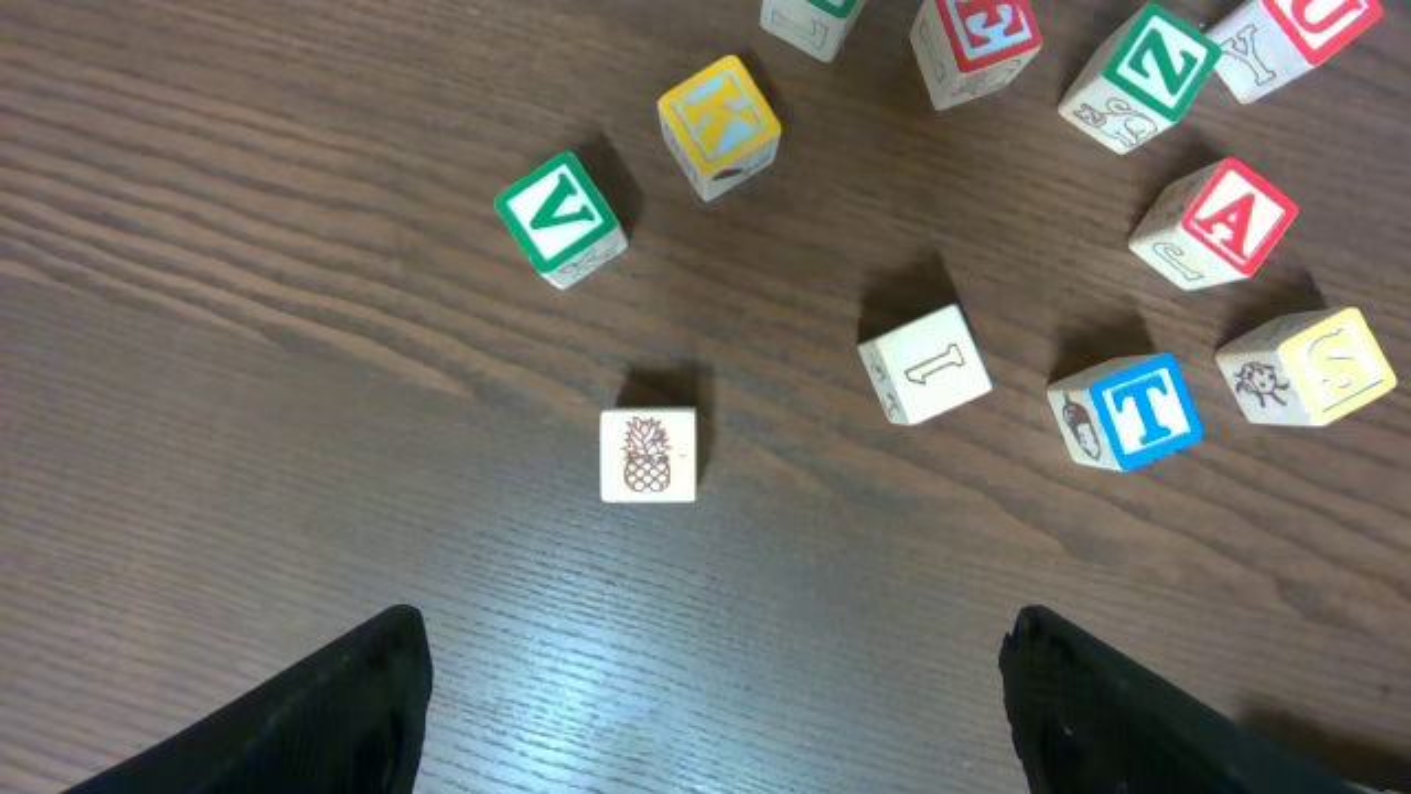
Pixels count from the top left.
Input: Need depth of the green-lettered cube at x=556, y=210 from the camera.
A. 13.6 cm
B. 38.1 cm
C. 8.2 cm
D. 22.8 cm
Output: D
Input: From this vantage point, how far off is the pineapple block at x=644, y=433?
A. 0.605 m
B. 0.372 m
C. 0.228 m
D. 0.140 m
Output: C
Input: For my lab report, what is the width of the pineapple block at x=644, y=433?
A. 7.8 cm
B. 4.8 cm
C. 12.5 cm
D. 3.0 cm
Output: D
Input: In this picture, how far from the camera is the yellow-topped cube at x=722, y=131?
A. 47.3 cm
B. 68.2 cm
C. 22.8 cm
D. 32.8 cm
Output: C
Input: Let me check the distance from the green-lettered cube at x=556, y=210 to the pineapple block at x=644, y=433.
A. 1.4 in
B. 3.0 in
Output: B
